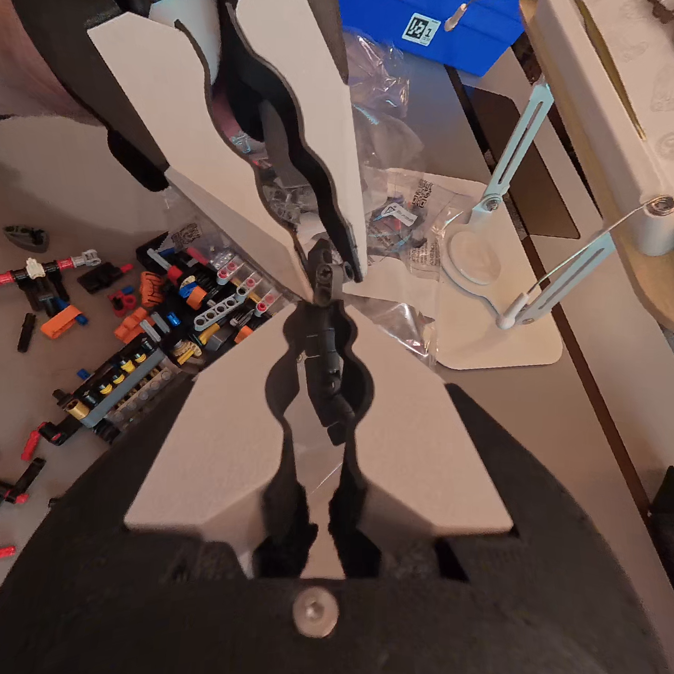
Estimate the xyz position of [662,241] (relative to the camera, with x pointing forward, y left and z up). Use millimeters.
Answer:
(204, -164, 48)

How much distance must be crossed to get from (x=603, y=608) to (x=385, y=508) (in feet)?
0.10

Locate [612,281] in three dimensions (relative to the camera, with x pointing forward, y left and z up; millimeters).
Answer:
(492, -337, 66)

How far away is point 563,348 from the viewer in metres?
0.41

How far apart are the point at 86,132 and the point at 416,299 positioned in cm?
28.6

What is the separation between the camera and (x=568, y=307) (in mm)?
438

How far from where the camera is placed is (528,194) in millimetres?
503

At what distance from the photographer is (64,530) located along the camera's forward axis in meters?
0.06

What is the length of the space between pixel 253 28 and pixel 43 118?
0.26 metres

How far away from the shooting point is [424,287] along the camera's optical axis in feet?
1.02

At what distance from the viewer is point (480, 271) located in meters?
0.39

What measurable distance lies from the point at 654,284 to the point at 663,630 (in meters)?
0.29

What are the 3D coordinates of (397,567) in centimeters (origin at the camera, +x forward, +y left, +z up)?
(5.8, -0.9, -3.5)

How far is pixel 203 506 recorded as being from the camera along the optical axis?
64 millimetres

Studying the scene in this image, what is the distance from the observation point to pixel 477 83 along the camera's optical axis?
1.885 ft

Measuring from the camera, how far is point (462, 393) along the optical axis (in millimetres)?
93

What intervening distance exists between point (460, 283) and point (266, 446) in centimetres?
33.6
